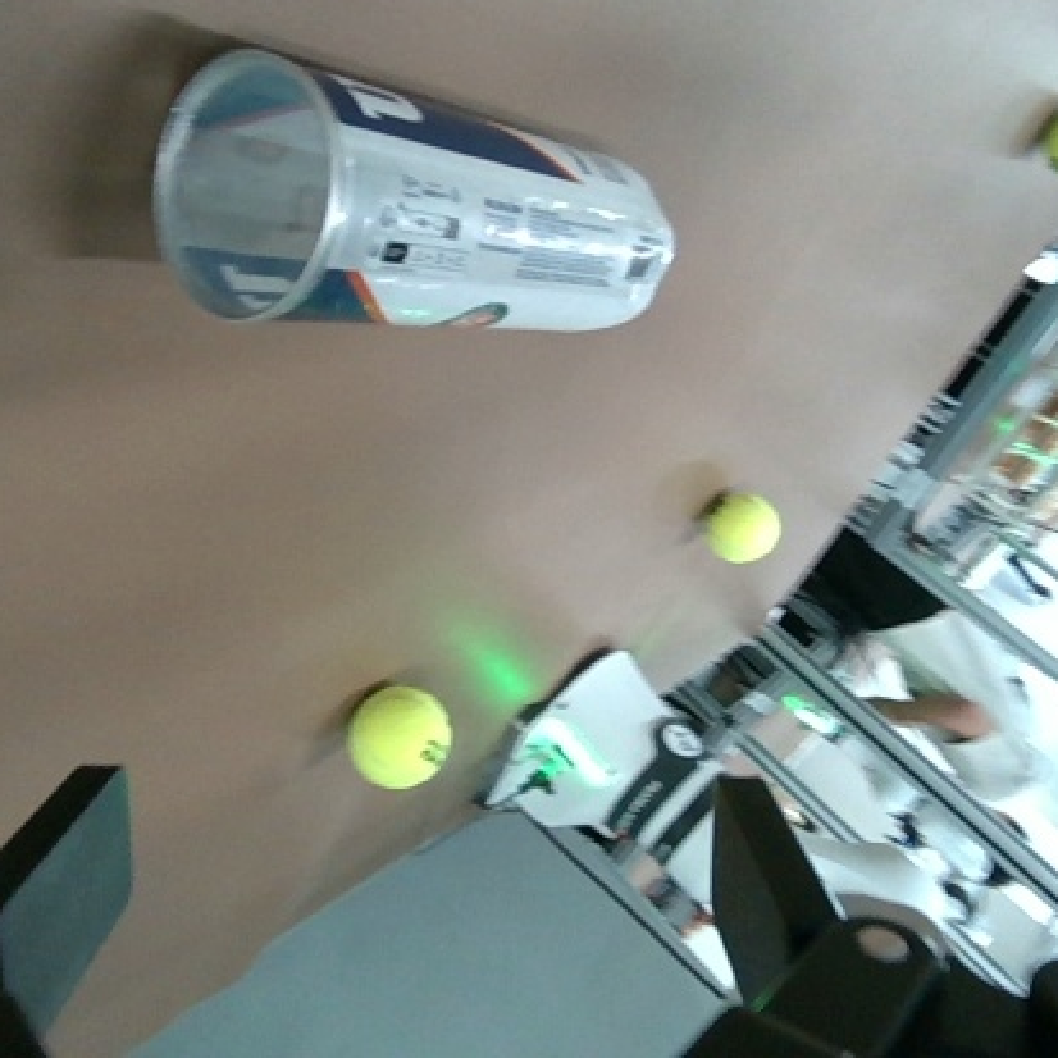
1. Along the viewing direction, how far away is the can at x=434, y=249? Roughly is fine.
30 cm
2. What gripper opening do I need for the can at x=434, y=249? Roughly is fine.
7 cm
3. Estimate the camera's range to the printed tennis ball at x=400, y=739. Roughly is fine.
64 cm
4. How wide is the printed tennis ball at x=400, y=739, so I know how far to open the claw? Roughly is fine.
7 cm
